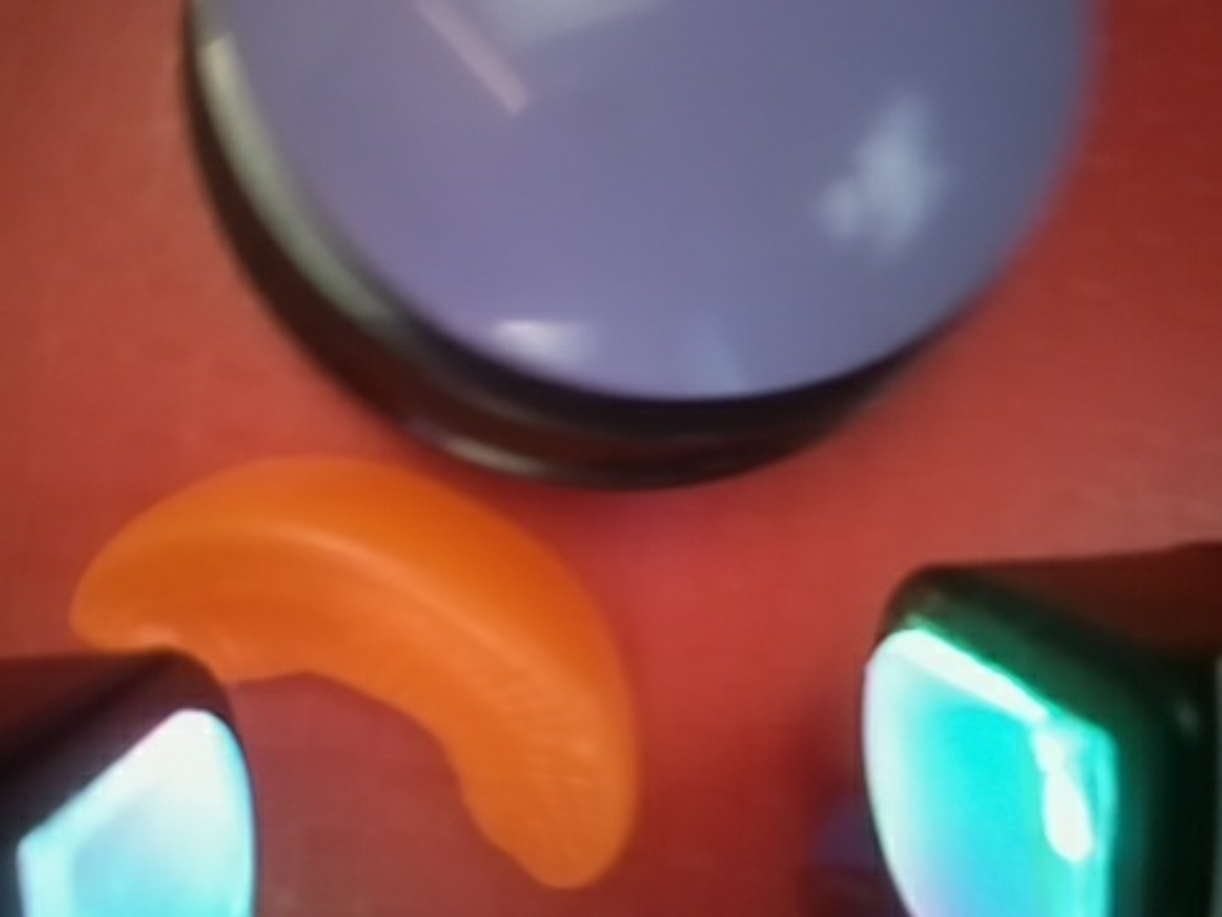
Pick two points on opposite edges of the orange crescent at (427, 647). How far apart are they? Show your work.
Physical span ~ 5.4 cm
Edge pixels: (156, 505), (639, 759)
Span in the image = sqrt((639 - 156)**2 + (759 - 505)**2) = 546 px
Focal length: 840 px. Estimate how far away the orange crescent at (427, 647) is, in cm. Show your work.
Distance from the camera = focal length * physical span / span in the image = 840 * 5.4 / 546 = 8.3 cm
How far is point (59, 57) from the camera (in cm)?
8.7
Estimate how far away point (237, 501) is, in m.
0.08
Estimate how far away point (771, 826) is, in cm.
9.1
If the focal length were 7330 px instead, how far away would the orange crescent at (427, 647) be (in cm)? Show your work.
Distance from the camera = focal length * physical span / span in the image = 7330 * 5.4 / 546 = 72.5 cm
